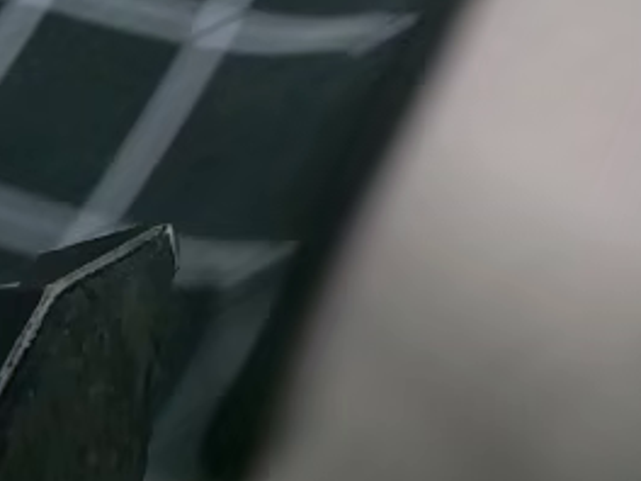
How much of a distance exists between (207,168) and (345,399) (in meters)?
0.036

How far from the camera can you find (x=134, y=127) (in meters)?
0.130

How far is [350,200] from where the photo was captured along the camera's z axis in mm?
121

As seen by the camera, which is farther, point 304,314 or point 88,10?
point 88,10

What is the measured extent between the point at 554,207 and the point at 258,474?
0.047m

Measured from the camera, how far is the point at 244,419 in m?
0.109

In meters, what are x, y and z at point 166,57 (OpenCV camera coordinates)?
(-0.021, -0.025, 0.135)

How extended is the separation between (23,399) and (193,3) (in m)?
0.083

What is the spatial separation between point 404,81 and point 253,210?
28 millimetres

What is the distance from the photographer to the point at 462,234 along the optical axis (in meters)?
0.116

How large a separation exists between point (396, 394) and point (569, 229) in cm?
2.9

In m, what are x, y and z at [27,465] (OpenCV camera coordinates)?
(-0.020, 0.016, 0.070)

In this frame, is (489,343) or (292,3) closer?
(489,343)

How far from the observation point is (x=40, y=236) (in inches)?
4.94

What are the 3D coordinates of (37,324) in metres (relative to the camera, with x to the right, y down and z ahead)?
(-0.020, 0.006, 0.072)

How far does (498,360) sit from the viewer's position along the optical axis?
0.347ft

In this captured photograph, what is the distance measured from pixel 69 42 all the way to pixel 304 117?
0.040 meters

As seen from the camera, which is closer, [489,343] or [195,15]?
[489,343]

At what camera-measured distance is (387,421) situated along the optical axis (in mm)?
106

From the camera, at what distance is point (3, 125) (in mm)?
137

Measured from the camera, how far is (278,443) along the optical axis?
10.8 cm
